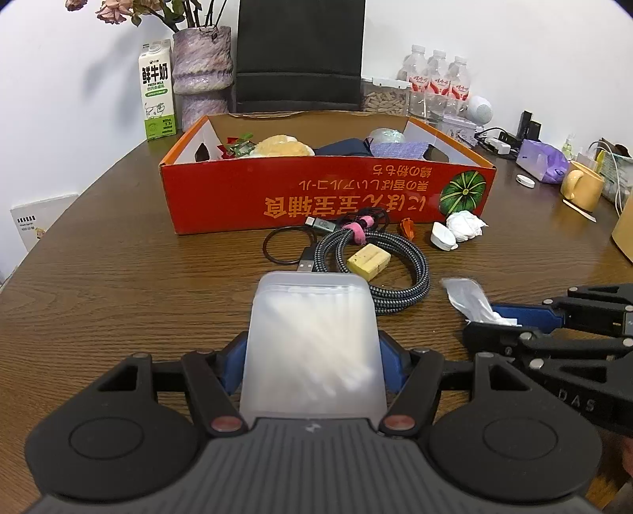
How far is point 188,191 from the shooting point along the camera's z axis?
0.761 ft

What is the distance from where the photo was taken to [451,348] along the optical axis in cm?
17.7

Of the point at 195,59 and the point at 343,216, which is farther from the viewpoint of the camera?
the point at 195,59

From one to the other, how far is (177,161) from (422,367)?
258 mm

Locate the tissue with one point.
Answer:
(467, 297)

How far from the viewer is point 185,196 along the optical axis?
0.235 meters

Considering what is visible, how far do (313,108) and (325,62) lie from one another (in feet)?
0.351

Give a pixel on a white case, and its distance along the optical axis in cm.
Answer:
(443,239), 25.5 cm

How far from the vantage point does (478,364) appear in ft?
0.273

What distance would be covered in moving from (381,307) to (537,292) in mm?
169

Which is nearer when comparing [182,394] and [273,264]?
[182,394]

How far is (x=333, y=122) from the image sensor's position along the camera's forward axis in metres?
0.426

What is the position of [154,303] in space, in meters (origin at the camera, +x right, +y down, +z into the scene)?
(-0.119, 0.029, 0.196)

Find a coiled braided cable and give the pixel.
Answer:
(400, 265)

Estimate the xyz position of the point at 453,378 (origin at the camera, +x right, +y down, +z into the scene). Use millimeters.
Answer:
(47, 39, 88)

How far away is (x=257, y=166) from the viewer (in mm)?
228

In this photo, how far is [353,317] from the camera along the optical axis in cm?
14.0

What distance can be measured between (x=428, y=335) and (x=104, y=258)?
28.8 cm

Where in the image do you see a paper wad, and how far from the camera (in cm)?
(465,225), 26.8 cm

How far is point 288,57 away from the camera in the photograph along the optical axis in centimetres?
49.0

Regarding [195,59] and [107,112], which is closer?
[195,59]

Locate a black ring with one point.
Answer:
(285,245)

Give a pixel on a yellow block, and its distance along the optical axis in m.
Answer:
(368,259), 0.225 m
